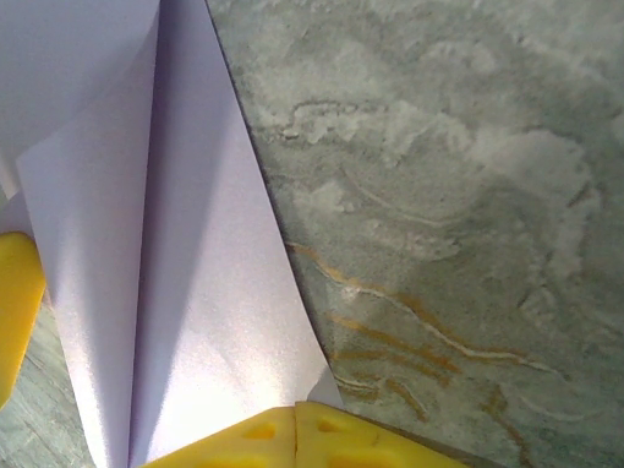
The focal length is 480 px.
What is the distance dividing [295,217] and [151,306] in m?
0.051

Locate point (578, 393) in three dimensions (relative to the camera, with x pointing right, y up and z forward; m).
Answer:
(0.033, -0.020, 0.060)

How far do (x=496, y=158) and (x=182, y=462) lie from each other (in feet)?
0.195

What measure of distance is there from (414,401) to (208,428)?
0.060 m

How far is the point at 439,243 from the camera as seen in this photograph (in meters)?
0.064

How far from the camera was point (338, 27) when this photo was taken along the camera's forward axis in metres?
0.062

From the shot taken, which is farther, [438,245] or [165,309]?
[165,309]

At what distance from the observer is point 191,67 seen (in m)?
0.079

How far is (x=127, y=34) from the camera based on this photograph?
83 millimetres

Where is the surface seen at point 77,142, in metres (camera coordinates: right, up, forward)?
(-0.041, 0.016, 0.083)

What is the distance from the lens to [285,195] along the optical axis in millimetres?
76

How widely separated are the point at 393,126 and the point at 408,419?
0.153ft

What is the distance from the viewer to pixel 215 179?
0.273 ft

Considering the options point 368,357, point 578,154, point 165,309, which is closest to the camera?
point 578,154

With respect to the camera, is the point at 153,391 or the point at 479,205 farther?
the point at 153,391

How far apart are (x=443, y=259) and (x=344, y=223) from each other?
0.051ft

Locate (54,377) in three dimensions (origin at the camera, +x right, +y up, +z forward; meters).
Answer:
(-0.096, -0.054, 0.171)

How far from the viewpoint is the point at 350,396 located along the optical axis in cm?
8.3

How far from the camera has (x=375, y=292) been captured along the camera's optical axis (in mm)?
73

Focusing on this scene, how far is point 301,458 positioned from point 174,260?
0.157ft

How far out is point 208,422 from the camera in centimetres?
11.2

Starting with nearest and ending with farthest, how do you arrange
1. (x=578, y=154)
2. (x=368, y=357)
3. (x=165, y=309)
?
1. (x=578, y=154)
2. (x=368, y=357)
3. (x=165, y=309)
